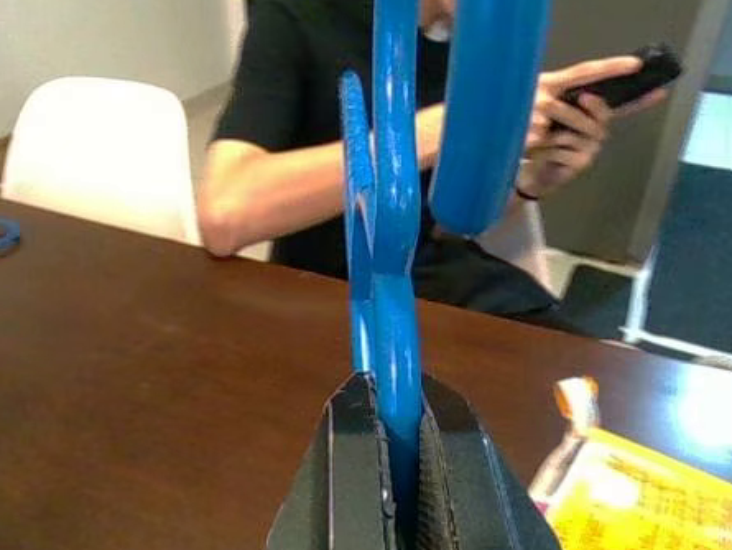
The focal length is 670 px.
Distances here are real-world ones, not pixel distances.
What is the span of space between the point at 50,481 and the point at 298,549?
38.3cm

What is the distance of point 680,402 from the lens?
44.8 cm

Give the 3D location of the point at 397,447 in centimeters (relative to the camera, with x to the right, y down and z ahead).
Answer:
(0.4, 2.3, 9.0)

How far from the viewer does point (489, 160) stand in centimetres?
7.1

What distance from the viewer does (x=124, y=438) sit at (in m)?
0.424

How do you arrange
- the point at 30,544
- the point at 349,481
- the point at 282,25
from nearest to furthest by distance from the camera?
the point at 349,481, the point at 30,544, the point at 282,25

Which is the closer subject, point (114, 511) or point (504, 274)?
point (114, 511)

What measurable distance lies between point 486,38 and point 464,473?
0.156 ft

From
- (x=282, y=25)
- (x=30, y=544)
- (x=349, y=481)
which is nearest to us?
(x=349, y=481)

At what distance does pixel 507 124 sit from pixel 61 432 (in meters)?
0.437

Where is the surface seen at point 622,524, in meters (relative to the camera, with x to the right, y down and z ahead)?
(0.136, 0.132, 0.352)

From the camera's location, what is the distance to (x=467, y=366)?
1.593ft

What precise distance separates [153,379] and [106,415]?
45mm

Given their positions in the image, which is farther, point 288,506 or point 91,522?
point 91,522

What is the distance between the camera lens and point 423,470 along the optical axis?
87 millimetres

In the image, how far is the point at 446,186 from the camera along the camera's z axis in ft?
0.249

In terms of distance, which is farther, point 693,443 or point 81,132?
point 81,132

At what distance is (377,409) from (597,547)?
0.985 ft

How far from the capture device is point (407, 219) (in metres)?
0.102

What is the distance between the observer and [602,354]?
49.8 centimetres

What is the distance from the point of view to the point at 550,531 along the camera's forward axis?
76 mm

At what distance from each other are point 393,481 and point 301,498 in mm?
16

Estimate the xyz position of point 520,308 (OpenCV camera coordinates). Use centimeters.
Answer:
(19.5, 4.3, 84.8)
